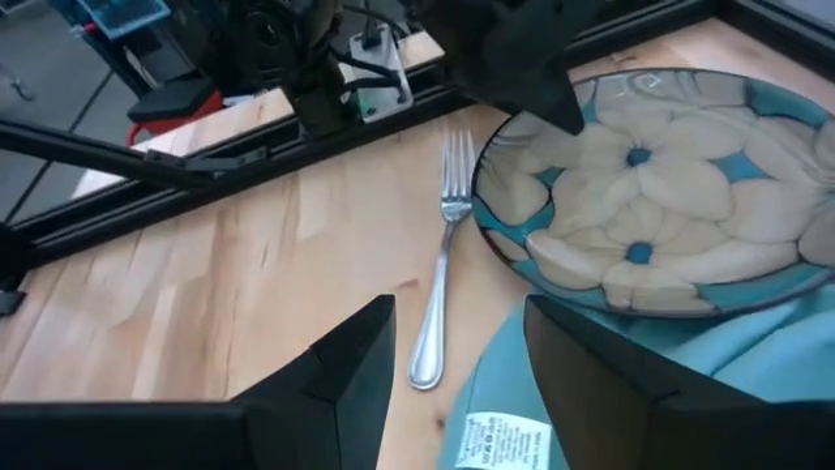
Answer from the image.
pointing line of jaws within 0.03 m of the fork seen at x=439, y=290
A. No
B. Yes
A
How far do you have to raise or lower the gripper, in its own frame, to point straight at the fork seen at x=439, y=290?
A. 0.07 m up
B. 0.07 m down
B
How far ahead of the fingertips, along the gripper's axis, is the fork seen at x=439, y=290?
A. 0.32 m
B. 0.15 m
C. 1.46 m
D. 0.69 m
B
